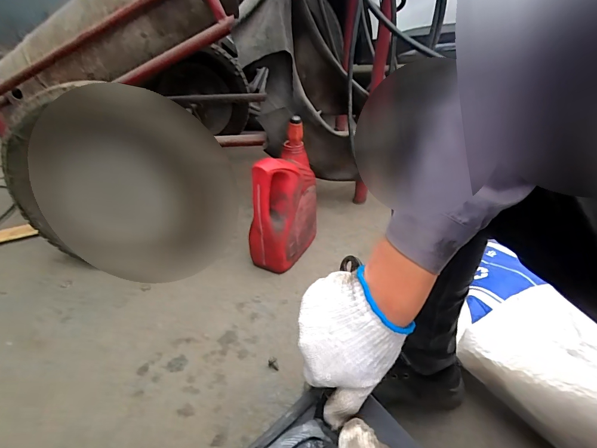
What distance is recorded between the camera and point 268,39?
0.81 metres

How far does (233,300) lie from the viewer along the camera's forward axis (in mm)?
799

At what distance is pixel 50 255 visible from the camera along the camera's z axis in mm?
948

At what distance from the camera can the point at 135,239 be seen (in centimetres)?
88.2

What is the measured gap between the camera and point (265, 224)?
790 millimetres

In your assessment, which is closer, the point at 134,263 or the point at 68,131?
the point at 68,131

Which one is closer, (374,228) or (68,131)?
(68,131)

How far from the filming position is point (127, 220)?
86.1 cm

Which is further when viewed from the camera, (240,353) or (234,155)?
(234,155)

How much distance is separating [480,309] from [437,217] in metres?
0.51

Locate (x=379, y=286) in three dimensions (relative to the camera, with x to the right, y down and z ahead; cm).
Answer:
(6.7, 5.1, 28.3)

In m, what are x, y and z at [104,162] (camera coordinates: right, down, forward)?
(-0.443, -0.141, 0.783)

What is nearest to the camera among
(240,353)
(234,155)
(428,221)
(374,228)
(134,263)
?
(428,221)

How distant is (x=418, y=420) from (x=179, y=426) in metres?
0.39

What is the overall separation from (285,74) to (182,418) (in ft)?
2.57

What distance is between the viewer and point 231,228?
39.92 inches

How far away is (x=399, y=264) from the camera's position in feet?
0.91

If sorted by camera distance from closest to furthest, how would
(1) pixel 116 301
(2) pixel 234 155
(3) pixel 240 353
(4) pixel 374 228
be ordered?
(3) pixel 240 353 → (1) pixel 116 301 → (4) pixel 374 228 → (2) pixel 234 155

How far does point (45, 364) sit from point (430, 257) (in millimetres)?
780

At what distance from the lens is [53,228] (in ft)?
2.69

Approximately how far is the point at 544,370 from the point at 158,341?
693 millimetres

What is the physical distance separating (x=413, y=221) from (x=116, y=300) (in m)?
0.77

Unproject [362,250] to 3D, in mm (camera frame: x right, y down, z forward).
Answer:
(181, 75, 967)
